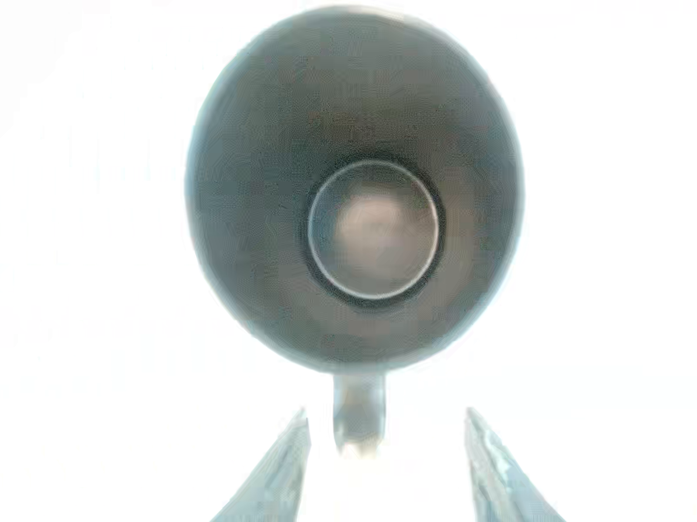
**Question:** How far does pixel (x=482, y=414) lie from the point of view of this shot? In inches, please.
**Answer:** Roughly 6.3 inches.

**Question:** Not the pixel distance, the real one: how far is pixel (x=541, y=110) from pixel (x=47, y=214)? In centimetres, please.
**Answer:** About 29.3 centimetres.

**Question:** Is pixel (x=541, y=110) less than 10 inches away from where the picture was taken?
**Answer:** yes

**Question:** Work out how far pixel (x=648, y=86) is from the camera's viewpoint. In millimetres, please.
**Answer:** Close to 156 millimetres.

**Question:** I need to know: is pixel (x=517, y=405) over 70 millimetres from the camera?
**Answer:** yes

